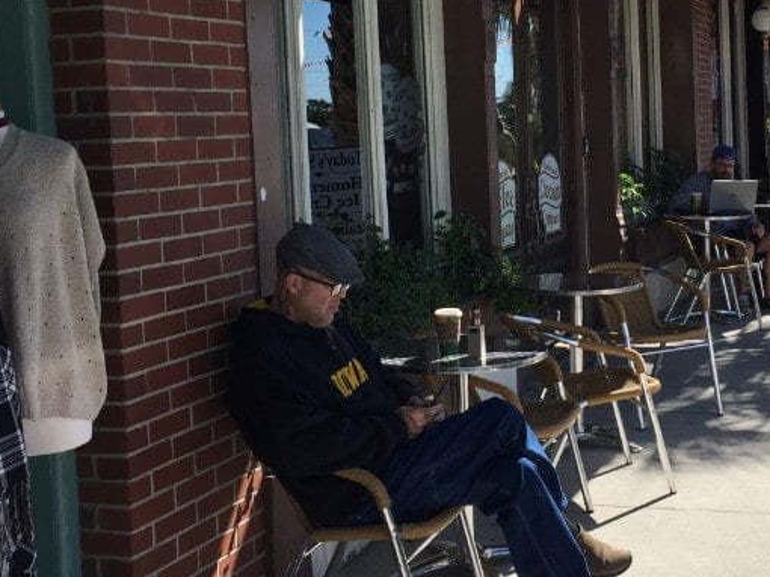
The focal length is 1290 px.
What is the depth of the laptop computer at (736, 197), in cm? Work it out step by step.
Edge pixels: (708, 198), (757, 198)
Actual span: about 37.0 cm
Span in pixels = 757 - 708 = 49 px
Distance from the camera = focal length * actual span / span in pixels = 1290 * 37.0 / 49 = 974.1 cm
